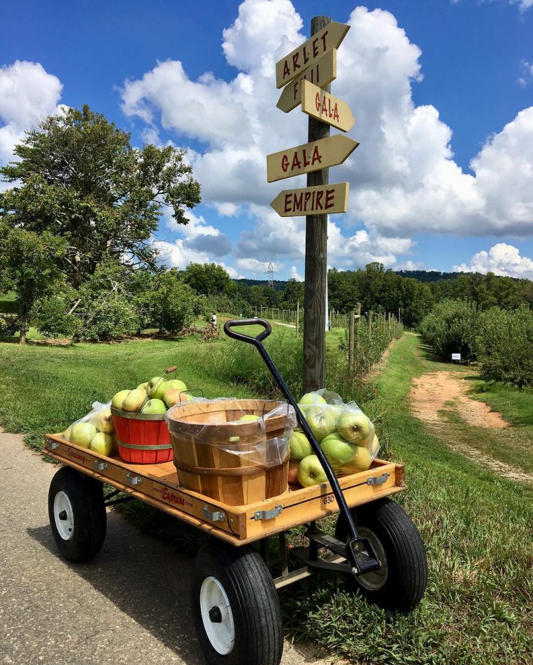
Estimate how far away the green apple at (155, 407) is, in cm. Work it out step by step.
Opposite edges: (140, 409), (166, 409)
Physical span ~ 17.2 cm
Apparent span = 166 - 140 = 26 px
Focal length ~ 540 px
Distance from the camera = focal length * physical span / apparent span = 540 * 17.2 / 26 = 357.2 cm
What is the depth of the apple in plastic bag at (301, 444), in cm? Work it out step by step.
Opposite edges: (298, 430), (298, 462)
Physical span ~ 18.0 cm
Apparent span = 462 - 430 = 32 px
Distance from the camera = focal length * physical span / apparent span = 540 * 18.0 / 32 = 303.8 cm
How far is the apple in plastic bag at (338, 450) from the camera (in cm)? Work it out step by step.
Opposite edges: (324, 437), (350, 462)
Physical span ~ 20.0 cm
Apparent span = sqrt((350 - 324)**2 + (462 - 437)**2) = 36 px
Distance from the camera = focal length * physical span / apparent span = 540 * 20.0 / 36 = 300.0 cm
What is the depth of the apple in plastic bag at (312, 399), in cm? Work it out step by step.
Opposite edges: (299, 401), (325, 400)
Physical span ~ 16.9 cm
Apparent span = sqrt((325 - 299)**2 + (401 - 400)**2) = 26 px
Distance from the camera = focal length * physical span / apparent span = 540 * 16.9 / 26 = 351.0 cm
